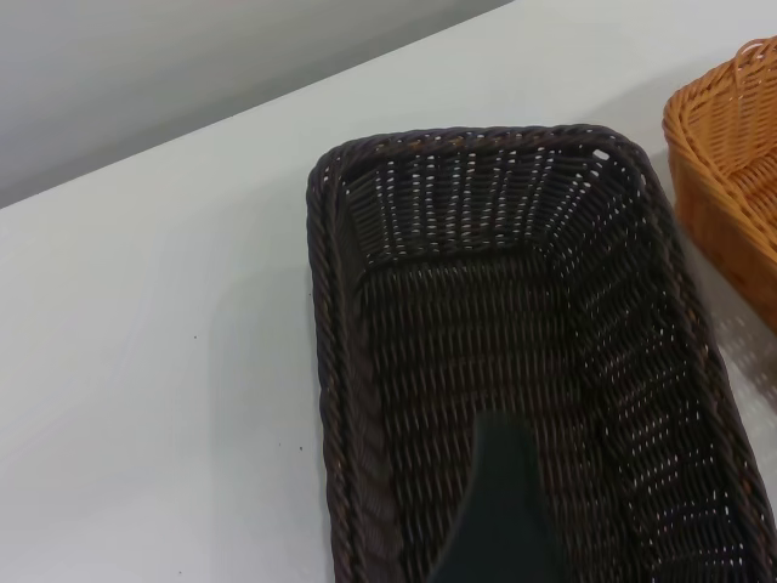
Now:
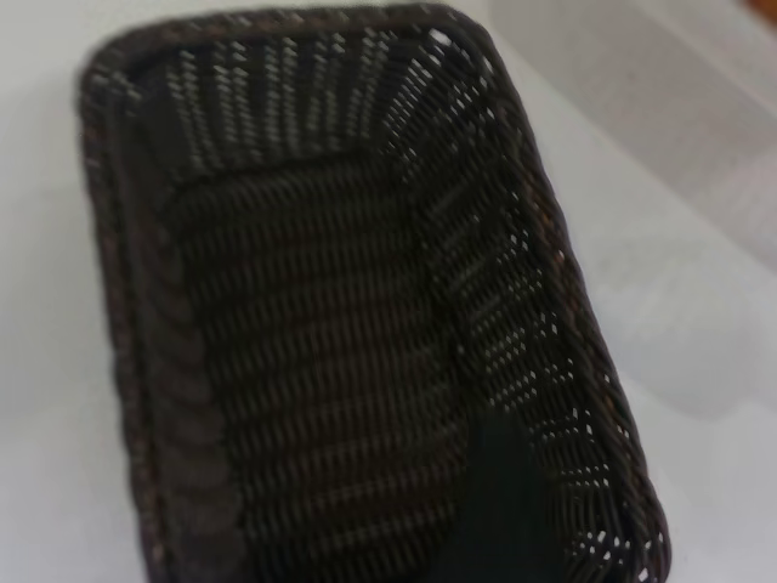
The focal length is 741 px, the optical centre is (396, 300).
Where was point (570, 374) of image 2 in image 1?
[711, 458]
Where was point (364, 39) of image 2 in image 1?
[535, 155]
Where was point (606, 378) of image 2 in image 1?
[745, 463]
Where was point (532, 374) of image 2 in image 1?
[675, 458]
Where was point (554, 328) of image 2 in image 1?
[697, 415]
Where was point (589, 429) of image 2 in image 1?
[727, 510]
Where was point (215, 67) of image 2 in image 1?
[413, 174]
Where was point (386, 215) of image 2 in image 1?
[543, 304]
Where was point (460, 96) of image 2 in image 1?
[617, 205]
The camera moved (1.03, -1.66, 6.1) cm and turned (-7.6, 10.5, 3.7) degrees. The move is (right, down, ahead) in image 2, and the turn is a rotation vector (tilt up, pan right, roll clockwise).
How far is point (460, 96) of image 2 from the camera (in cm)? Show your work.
Same point in image 1: (617, 205)
Lens distortion: small
Corrected for the turn = (617, 205) rotated by (7.6, -10.5, -3.7) degrees = (469, 98)
Shift in x = 469 − 460 = 9 px, too small to triangulate
Estimated depth ≈ 40.3 cm
